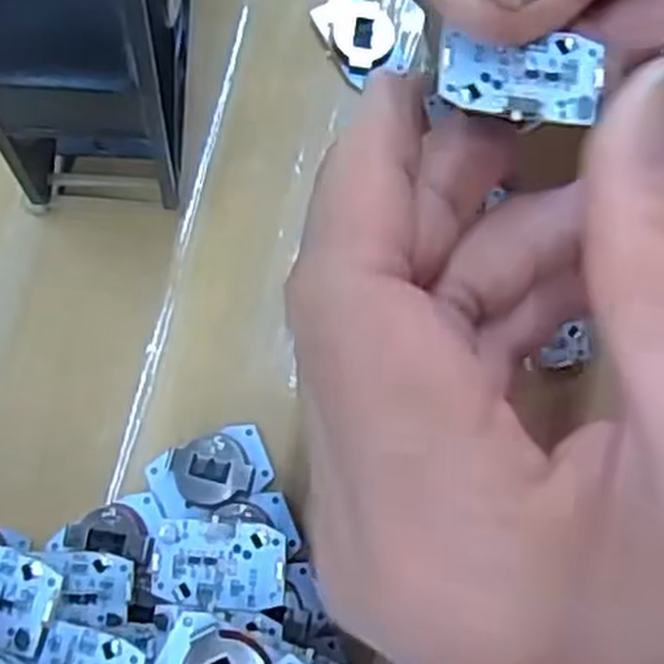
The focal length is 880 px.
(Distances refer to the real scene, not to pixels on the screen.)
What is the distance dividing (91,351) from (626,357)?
0.474 ft

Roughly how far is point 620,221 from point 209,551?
109 millimetres

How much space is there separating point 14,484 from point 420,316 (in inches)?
5.36

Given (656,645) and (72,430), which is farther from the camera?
(72,430)

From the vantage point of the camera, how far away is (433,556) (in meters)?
0.116

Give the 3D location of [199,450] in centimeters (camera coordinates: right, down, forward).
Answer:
(-3.3, 2.9, 22.0)

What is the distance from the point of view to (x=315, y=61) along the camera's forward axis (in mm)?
249

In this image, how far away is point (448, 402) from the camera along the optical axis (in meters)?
0.125

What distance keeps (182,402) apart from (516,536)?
0.128m

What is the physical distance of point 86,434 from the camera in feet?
0.747

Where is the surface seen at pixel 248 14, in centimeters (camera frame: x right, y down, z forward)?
(-2.4, -9.2, 25.4)

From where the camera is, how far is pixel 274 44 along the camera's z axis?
0.251 m

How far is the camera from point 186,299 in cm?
23.5

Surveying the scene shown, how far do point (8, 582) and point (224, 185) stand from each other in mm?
118

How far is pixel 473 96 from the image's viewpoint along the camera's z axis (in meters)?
0.160

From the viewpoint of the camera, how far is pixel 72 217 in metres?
0.237

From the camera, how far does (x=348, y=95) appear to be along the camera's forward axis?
245mm

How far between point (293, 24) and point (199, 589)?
15.8cm

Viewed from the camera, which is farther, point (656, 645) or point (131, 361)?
point (131, 361)

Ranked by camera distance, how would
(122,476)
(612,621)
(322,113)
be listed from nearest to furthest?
(612,621)
(122,476)
(322,113)

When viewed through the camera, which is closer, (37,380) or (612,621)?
(612,621)

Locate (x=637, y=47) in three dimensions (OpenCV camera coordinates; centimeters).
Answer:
(6.0, -5.6, 17.4)

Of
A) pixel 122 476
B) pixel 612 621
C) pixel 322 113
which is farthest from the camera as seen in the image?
pixel 322 113
